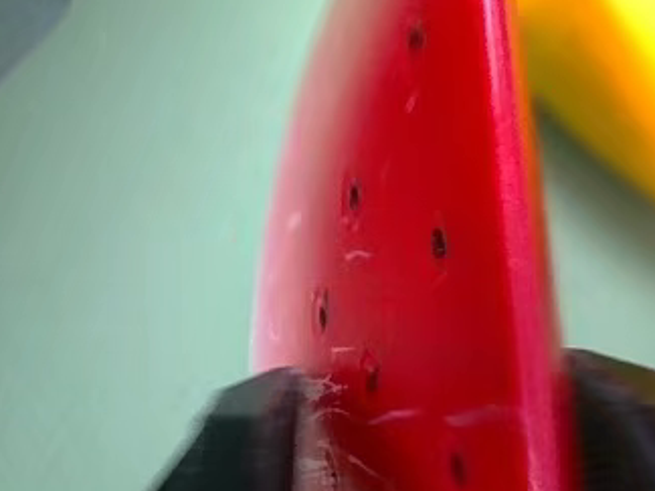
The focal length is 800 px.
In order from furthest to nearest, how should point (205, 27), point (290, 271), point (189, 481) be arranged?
1. point (205, 27)
2. point (290, 271)
3. point (189, 481)

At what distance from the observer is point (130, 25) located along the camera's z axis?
0.144 meters

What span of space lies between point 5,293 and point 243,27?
6.2 centimetres

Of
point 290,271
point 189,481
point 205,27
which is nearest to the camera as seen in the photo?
point 189,481

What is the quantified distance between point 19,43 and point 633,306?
11.7 cm

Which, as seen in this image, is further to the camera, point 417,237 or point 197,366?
point 197,366

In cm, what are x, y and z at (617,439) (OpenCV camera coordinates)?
(2.7, 1.8, 7.0)

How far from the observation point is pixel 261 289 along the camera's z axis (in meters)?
0.132

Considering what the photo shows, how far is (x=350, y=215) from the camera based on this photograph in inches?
3.98

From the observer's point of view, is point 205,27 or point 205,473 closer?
point 205,473

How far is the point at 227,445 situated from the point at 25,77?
0.291ft

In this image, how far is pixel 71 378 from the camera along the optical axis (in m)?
0.123

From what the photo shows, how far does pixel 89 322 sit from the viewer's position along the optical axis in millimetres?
127

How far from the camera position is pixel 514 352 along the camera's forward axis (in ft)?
0.220

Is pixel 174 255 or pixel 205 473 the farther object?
pixel 174 255

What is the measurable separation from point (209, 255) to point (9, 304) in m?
0.032

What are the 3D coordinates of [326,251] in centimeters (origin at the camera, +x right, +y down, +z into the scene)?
(0.0, 0.1, 10.7)

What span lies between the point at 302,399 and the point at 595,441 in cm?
3.3

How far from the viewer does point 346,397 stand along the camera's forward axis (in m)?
0.097

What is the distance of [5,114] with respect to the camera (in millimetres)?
136

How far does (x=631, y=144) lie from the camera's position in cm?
13.3

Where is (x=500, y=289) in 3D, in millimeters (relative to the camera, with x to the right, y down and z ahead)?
(15, 4, 69)
